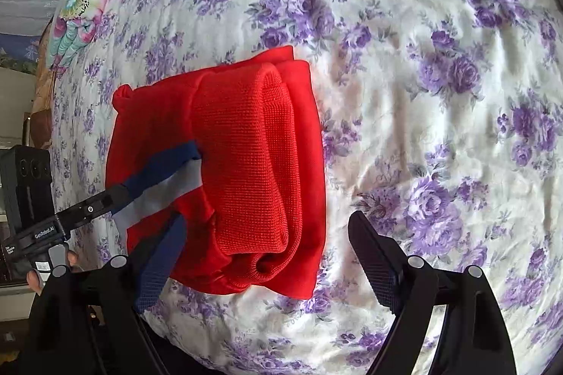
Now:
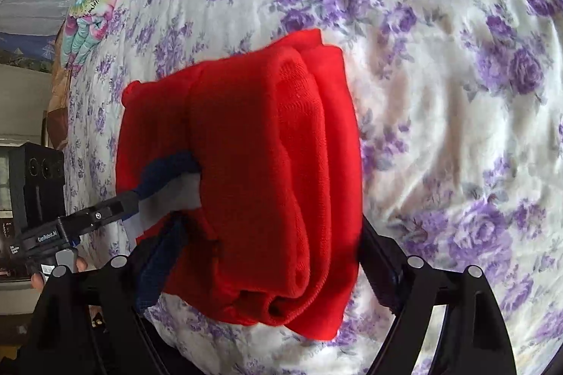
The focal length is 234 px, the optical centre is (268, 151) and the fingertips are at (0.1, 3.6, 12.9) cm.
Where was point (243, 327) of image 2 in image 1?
[231, 297]
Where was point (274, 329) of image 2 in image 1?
[258, 298]
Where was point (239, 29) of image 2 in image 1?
[226, 42]
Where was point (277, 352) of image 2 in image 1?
[262, 323]
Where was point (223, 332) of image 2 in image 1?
[212, 310]
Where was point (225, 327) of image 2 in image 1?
[213, 304]
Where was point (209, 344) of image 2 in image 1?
[198, 324]
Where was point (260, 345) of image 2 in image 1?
[246, 317]
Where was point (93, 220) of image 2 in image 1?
[86, 214]
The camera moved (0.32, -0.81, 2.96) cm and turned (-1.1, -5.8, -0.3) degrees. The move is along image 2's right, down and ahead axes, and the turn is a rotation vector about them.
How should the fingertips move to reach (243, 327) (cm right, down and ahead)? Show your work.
In image 1: (231, 297)
Lens distortion: too large to triangulate
Estimated depth ≈ 12.9 cm
Right of the camera ≈ -1.7 cm
Down from the camera ≈ 12.2 cm
Offset = (right, down, depth) - fingertips = (-1.7, 12.2, 12.9) - (0.1, 3.6, 12.9) = (-1.8, 8.6, 0.0) cm
Would the fingertips close on that exact spot? no
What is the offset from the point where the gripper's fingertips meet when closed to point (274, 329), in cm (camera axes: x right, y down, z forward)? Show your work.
In image 1: (258, 298)
Lens distortion: too large to triangulate
Estimated depth ≈ 11.6 cm
Right of the camera ≈ 0.4 cm
Down from the camera ≈ 11.2 cm
Offset = (right, down, depth) - fingertips = (0.4, 11.2, 11.6) - (0.1, 3.6, 12.9) = (0.3, 7.6, -1.3) cm
Would the fingertips close on that exact spot? no
